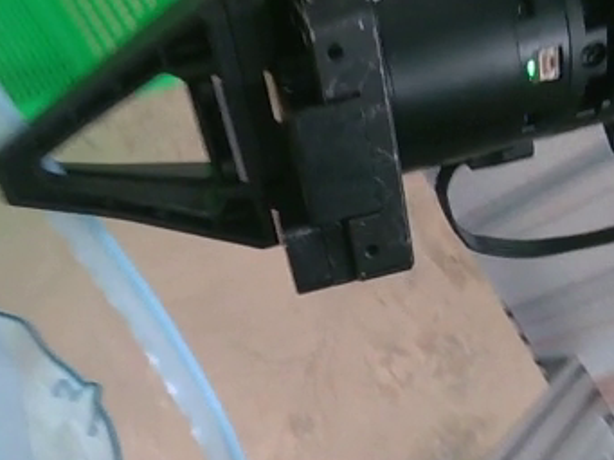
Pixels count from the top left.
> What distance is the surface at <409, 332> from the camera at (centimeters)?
roughly 63.0 centimeters
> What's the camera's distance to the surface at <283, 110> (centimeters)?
roughly 15.8 centimeters
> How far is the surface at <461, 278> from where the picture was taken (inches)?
roughly 28.3 inches
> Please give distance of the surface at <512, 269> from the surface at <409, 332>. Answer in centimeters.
roughly 23.0 centimeters
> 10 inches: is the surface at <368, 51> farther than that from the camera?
no
